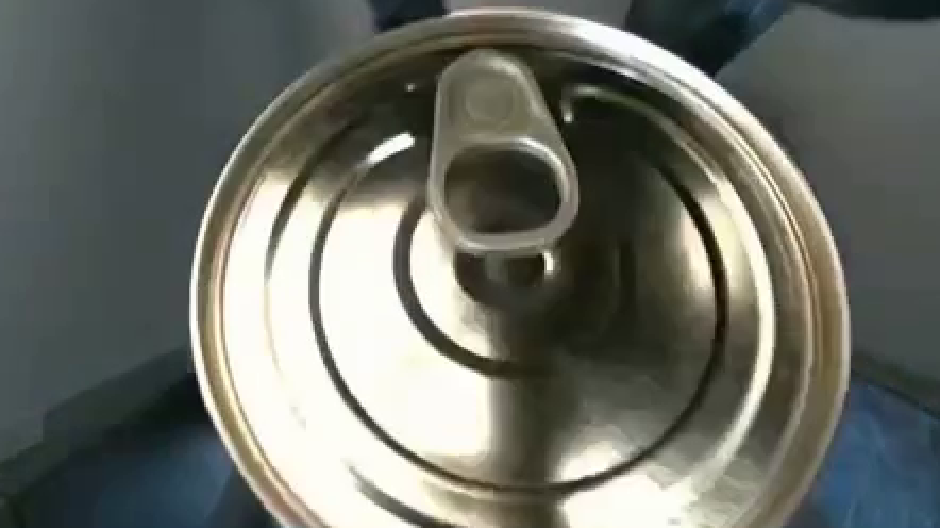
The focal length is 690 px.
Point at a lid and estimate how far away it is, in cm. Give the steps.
Pixel: (519, 314)
Edges: (192, 309), (845, 309)
Span in the image = 845 - 192 = 653 px
Physical span ≈ 8.1 cm
Distance from the camera = focal length · physical span / span in the image = 690 · 8.1 / 653 = 8.6 cm
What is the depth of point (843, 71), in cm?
16.5
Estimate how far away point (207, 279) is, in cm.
8.9
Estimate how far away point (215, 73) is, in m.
0.159
